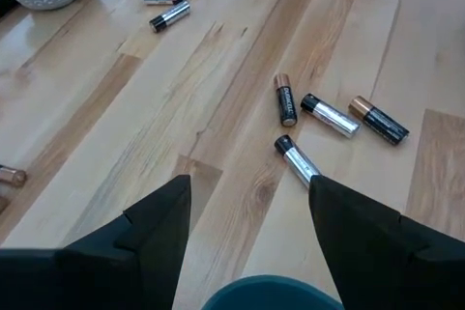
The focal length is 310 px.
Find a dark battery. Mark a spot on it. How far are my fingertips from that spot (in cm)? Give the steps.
Where the fingertips would meet: pixel (250, 194), depth ~ 11.0 cm
Dark battery: pixel (391, 130), depth ~ 24.3 cm
Ahead = object depth - fingertip depth = 24.3 - 11.0 = 13.3 cm
Right of the fingertips ~ 12.2 cm
Down from the fingertips ~ -2.6 cm
Total distance = sqrt(ahead**2 + right**2 + down**2) = sqrt(13.3**2 + 12.2**2 + (-2.6)**2) = 18.2 cm
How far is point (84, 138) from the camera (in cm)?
28.6
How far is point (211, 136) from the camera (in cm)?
27.3
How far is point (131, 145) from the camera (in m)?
0.277
